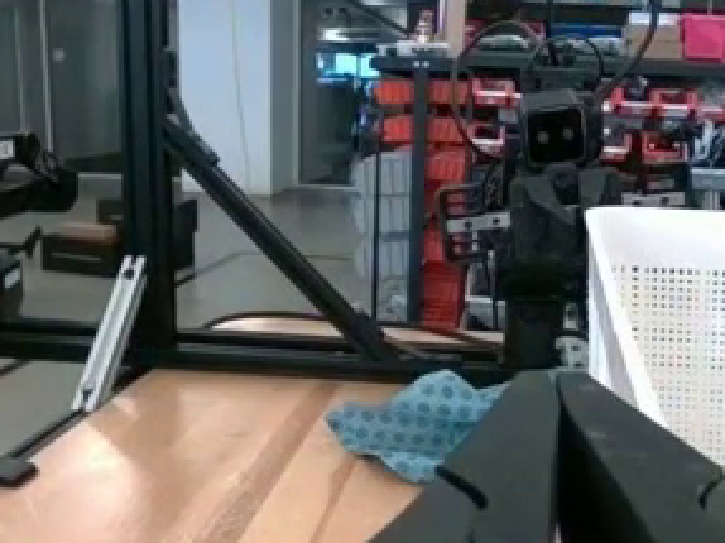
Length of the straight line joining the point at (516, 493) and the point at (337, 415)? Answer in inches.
~23.5 in

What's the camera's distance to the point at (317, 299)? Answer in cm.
~78.9 cm

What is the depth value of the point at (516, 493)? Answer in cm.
~6.8 cm

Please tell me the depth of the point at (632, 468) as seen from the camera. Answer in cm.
~7.1 cm

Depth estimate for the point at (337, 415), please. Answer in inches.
~25.8 in

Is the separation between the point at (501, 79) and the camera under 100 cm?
no

